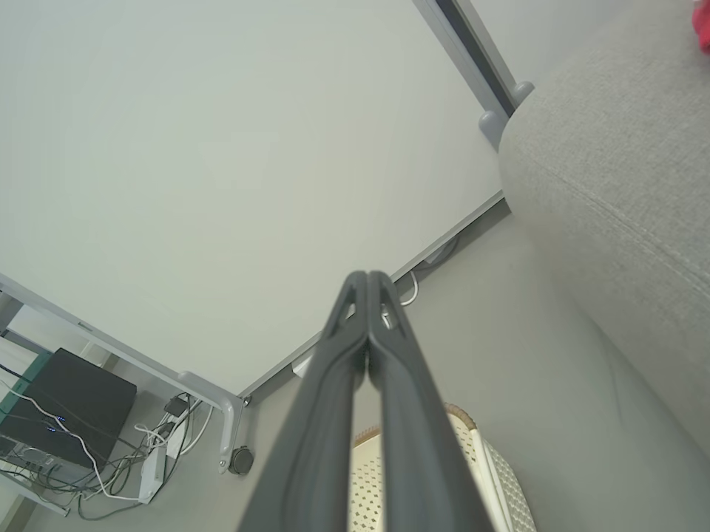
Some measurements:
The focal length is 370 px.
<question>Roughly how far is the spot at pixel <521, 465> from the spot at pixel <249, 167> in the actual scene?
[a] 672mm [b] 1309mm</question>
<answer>[a]</answer>
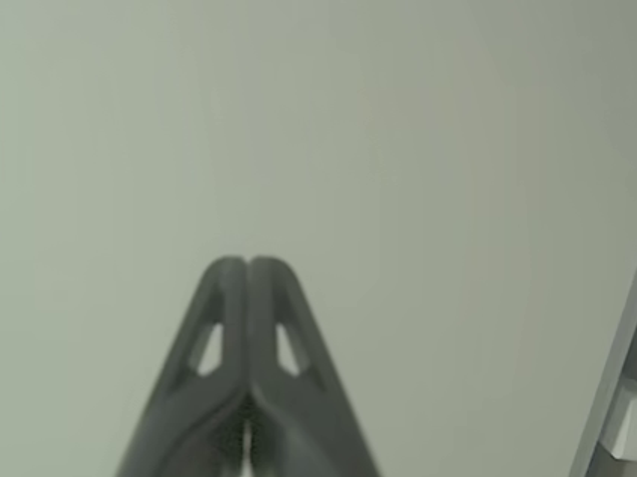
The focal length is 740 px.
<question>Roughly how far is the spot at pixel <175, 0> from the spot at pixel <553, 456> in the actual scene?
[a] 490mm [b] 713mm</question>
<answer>[b]</answer>
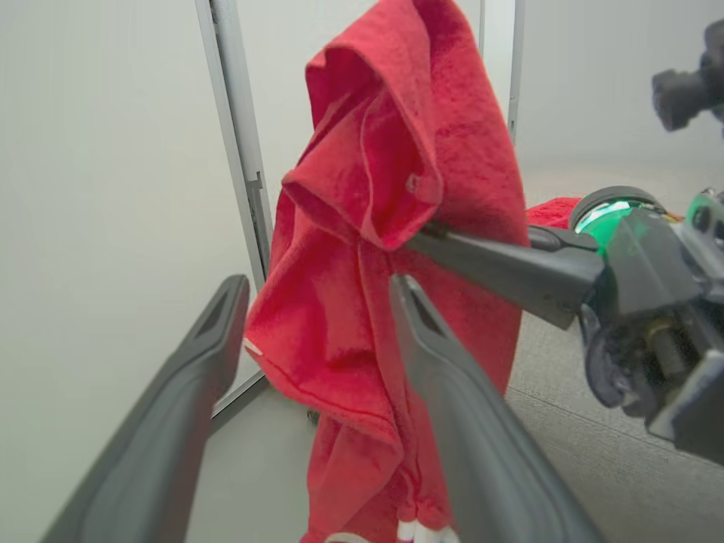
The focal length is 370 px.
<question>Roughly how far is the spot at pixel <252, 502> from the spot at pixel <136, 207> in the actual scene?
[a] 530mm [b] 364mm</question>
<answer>[a]</answer>
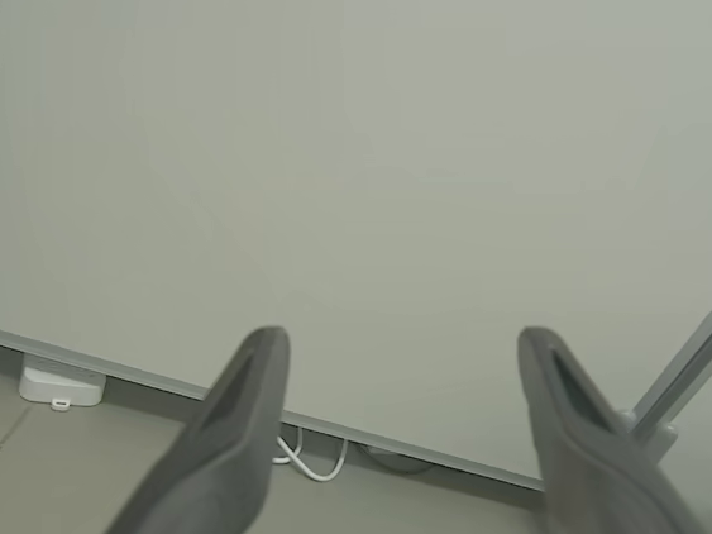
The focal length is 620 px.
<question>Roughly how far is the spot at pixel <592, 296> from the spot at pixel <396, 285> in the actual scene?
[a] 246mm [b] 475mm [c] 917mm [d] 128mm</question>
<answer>[a]</answer>
